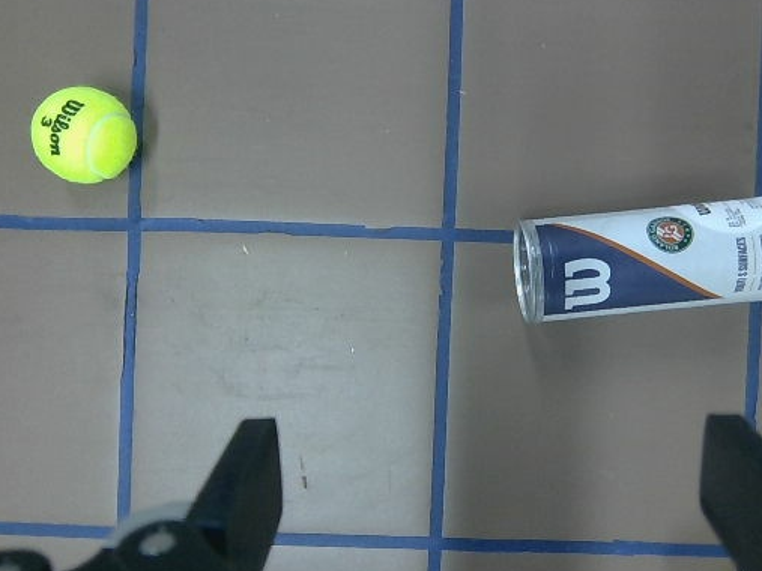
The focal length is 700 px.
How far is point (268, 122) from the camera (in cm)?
53.4
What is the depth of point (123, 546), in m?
0.097
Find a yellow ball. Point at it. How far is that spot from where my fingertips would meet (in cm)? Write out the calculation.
Where the fingertips would meet: at (489, 434), depth ≈ 15.9 cm
Yellow ball: at (83, 134), depth ≈ 47.6 cm
Ahead = object depth − fingertip depth = 47.6 − 15.9 = 31.7 cm
Right of the fingertips ≈ -25.3 cm
Down from the fingertips ≈ -12.6 cm
Straight-line distance = √(ahead² + right² + down²) = √(31.7² + (-25.3)² + (-12.6)²) = 42.5 cm
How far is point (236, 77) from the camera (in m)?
0.533
